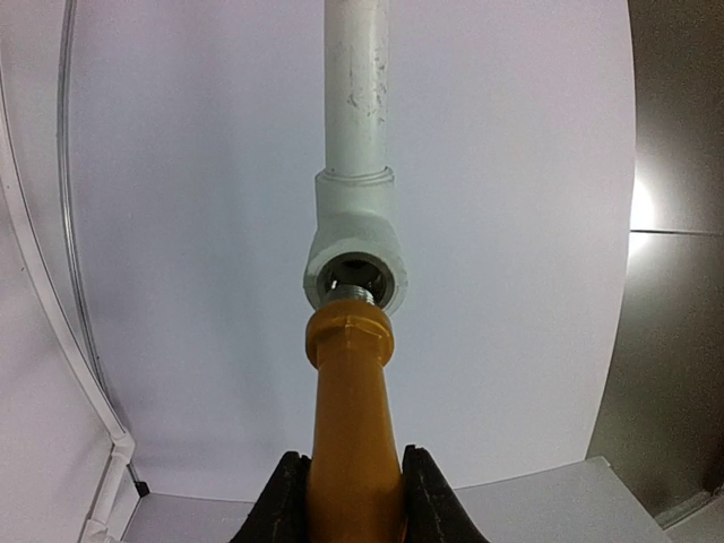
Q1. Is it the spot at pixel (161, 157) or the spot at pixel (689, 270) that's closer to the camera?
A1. the spot at pixel (161, 157)

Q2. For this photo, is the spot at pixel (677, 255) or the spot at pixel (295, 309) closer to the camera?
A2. the spot at pixel (295, 309)

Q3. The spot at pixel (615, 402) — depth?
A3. around 727 mm

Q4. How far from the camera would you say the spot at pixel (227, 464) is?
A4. around 611 mm

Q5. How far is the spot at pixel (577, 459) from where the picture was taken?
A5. around 696 mm

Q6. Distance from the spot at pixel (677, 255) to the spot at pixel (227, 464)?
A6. around 1001 mm

